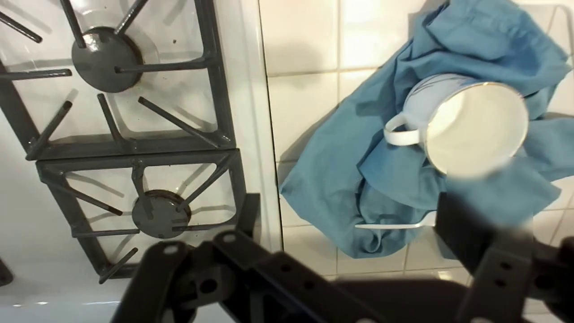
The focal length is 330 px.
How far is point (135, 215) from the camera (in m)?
0.495
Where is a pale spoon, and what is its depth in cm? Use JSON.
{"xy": [390, 226], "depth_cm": 46.5}
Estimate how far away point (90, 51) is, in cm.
36.0
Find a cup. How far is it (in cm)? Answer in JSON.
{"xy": [477, 128], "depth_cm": 31.1}
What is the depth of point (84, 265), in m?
0.564
